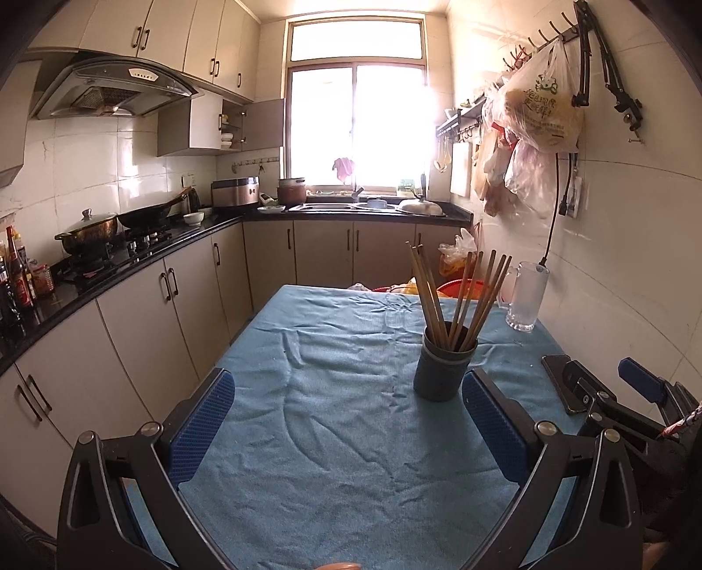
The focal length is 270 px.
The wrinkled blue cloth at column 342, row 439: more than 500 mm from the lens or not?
No.
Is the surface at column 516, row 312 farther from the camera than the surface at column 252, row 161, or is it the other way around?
The surface at column 252, row 161.
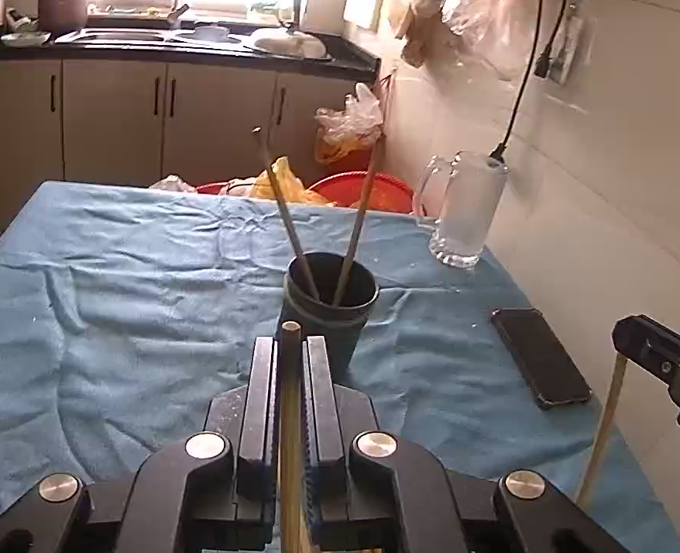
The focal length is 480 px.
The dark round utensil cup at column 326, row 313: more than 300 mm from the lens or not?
Yes.
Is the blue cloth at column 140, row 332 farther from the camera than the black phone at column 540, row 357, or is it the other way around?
The black phone.
